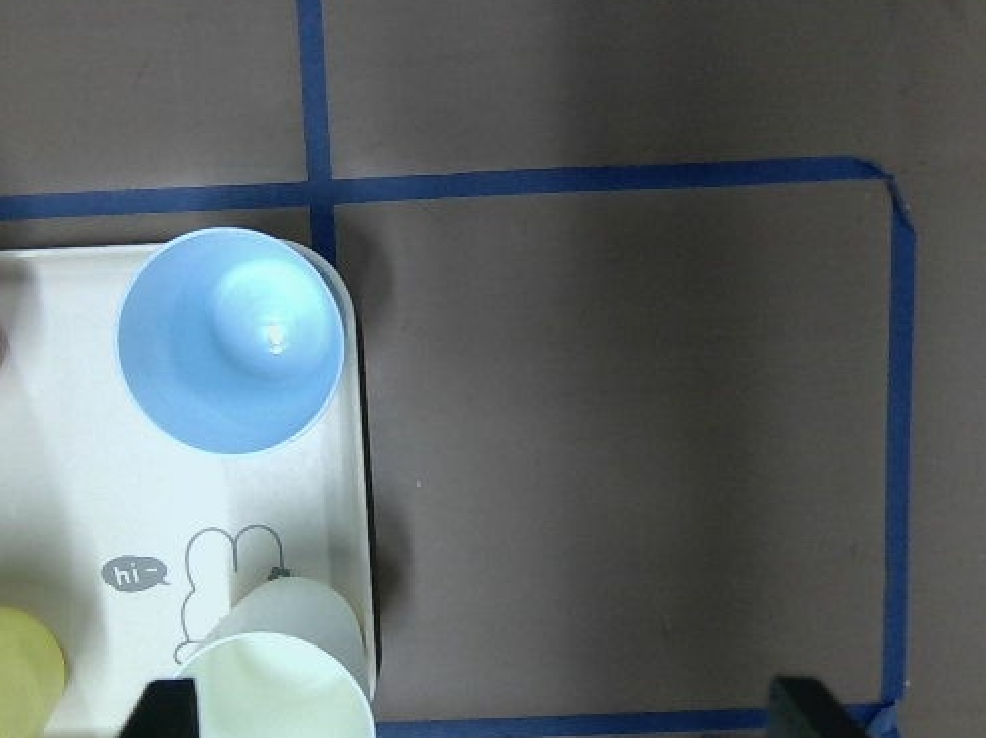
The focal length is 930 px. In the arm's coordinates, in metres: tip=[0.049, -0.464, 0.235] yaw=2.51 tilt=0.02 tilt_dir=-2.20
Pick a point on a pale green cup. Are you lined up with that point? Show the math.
Pale green cup: pixel (284, 732)
Going straight down, the gripper lands at: (453, 445)
Gap right in the image ≈ -0.073 m
Gap up in the image ≈ -0.115 m
Image right, in the arm's axes = (cos(yaw), sin(yaw)) = (cos(2.51), sin(2.51)) = (-0.807, 0.590)
Image up, in the arm's axes = (-sin(yaw), cos(yaw)) = (-0.590, -0.807)
Move = gap right * image right + gap up * image up = -0.073 * (-0.807, 0.590) + (-0.115) * (-0.590, -0.807) = (0.127, 0.050) m
Goal = tip + move = (0.049, -0.464) + (0.127, 0.050) = (0.176, -0.414) m
Length of the move = sqrt(0.127^2 + 0.050^2) = 0.136 m
Lined up (within 0.02 m)? 0.136 >= 0.02, so no
